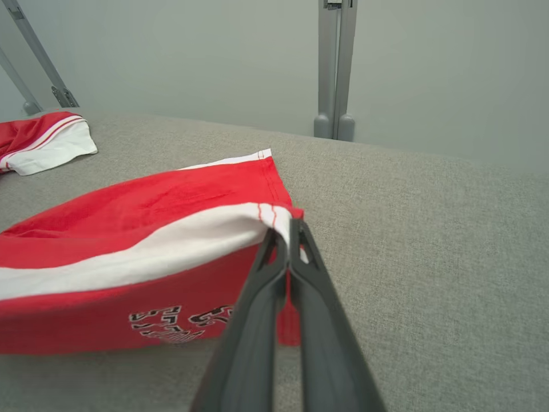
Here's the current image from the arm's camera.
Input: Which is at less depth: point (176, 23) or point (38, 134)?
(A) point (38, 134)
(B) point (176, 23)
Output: A
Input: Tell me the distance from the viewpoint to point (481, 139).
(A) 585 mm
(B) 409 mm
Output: A
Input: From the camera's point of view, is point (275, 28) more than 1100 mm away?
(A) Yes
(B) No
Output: B
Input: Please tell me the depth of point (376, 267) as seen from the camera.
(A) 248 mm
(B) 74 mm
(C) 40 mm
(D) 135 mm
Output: A
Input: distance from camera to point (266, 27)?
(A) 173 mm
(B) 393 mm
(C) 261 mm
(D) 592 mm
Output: D
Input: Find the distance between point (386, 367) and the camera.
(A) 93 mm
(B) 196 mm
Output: B
